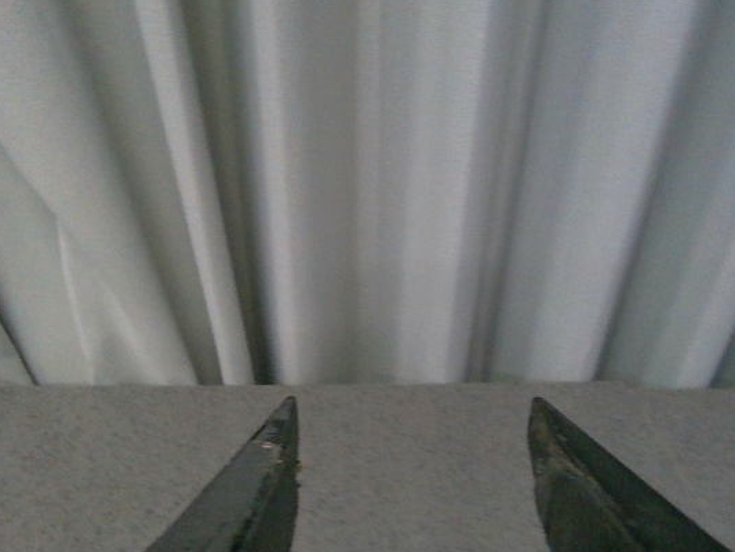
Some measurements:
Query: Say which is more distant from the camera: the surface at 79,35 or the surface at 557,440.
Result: The surface at 79,35
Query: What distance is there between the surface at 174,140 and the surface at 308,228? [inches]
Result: 4.9 inches
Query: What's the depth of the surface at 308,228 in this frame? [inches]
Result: 17.8 inches
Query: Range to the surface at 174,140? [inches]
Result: 15.1 inches
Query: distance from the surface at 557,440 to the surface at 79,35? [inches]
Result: 15.4 inches
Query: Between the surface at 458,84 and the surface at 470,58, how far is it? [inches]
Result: 0.8 inches
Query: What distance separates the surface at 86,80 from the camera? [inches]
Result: 14.3 inches
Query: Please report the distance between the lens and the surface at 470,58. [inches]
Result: 14.8 inches
